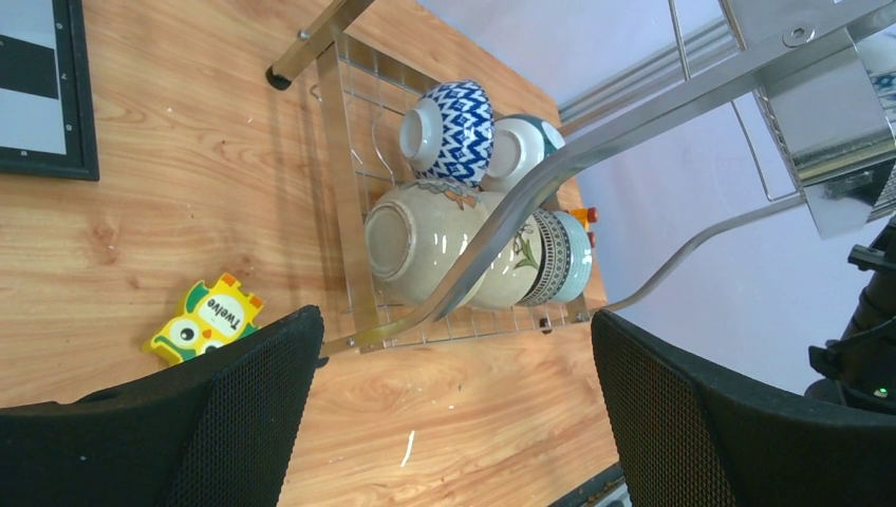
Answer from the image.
[request] Is the glossy glazed ceramic bowl at x=446, y=131 left or right of the robot hand? Answer in a sentence.
[reply] The lateral correction needed for the glossy glazed ceramic bowl at x=446, y=131 is to the left.
[request] Estimate the left/right move needed to align the gripper with the yellow owl block at x=212, y=321. (in inches) Answer in a sentence.
[reply] The sideways correction needed to align the end effector with the yellow owl block at x=212, y=321 is 6.5 in to the left.
[request] how far till the fingertips are even with the yellow owl block at x=212, y=321
(in inches) Answer in a sentence.
[reply] Only counting the approach direction, the yellow owl block at x=212, y=321 is forward of the fingertip plane by 3.1 in.
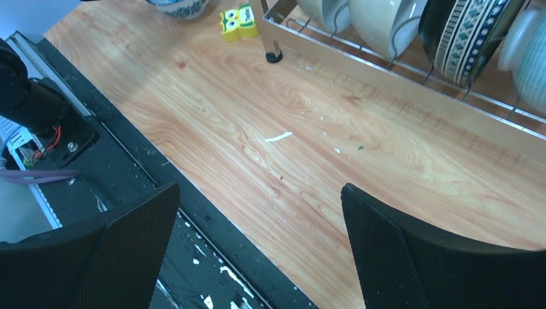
[request] Is the blue-flowered bowl at x=187, y=12 left or right of the robot hand? Answer in a sentence.
[reply] The lateral correction needed for the blue-flowered bowl at x=187, y=12 is to the left.
[request] Estimate the left/right move needed to align the gripper with the glossy glazed ceramic bowl at x=380, y=16. (in inches) Answer in a sentence.
[reply] The sideways correction needed to align the end effector with the glossy glazed ceramic bowl at x=380, y=16 is 3.9 in to the right.
[request] how far till the fingertips are even with the glossy glazed ceramic bowl at x=380, y=16
(in inches) Answer in a sentence.
[reply] Only counting the approach direction, the glossy glazed ceramic bowl at x=380, y=16 is forward of the fingertip plane by 6.4 in.
